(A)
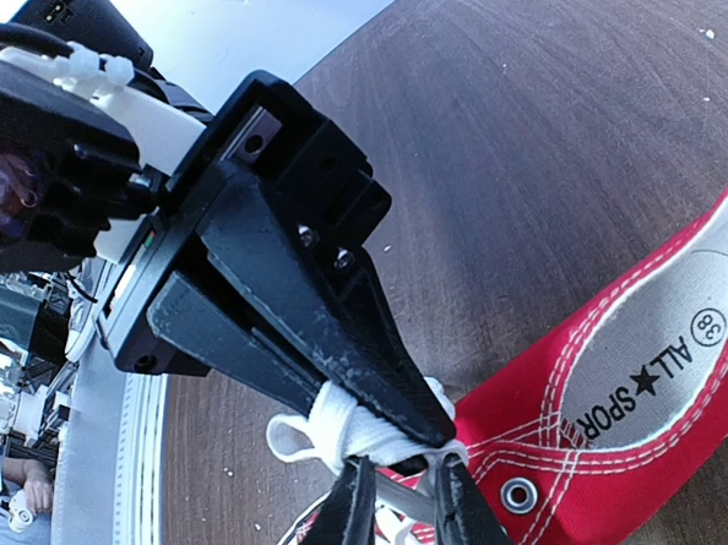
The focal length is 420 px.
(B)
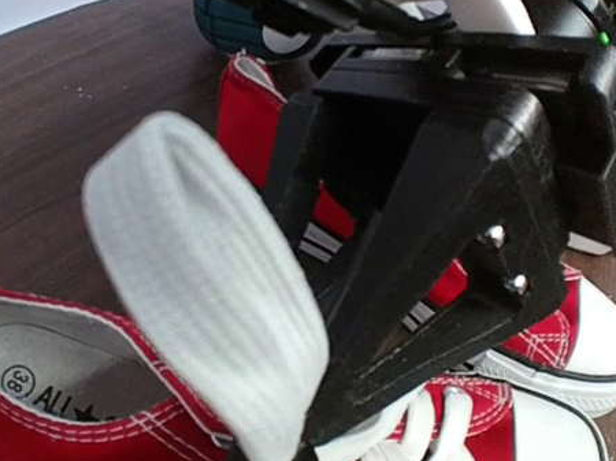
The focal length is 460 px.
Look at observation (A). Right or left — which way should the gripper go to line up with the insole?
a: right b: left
a: right
